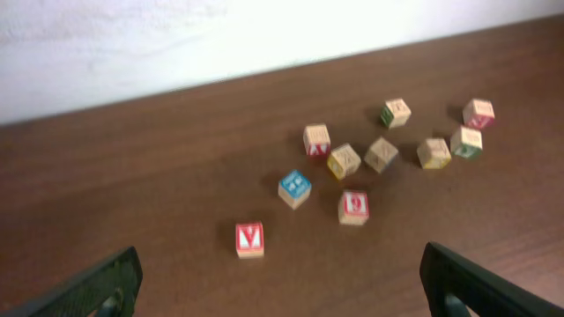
The pale red-marked cube at (249, 237) is approximately three centimetres in width.
Width-wise, the blue block comes in at three centimetres.
